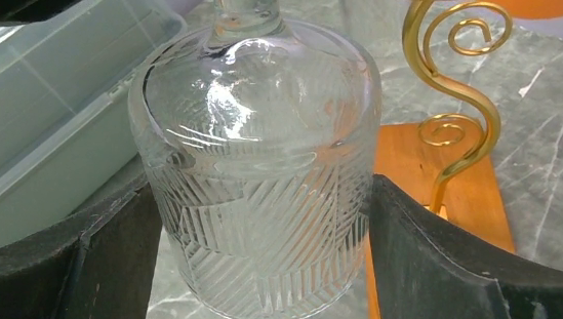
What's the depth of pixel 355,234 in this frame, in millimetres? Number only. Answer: 130
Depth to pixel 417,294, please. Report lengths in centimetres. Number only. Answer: 8.9
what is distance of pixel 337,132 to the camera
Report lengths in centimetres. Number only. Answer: 10.3
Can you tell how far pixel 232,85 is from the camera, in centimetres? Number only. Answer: 10.3
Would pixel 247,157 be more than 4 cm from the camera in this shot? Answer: yes
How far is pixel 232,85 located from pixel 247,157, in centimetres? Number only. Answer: 1.7
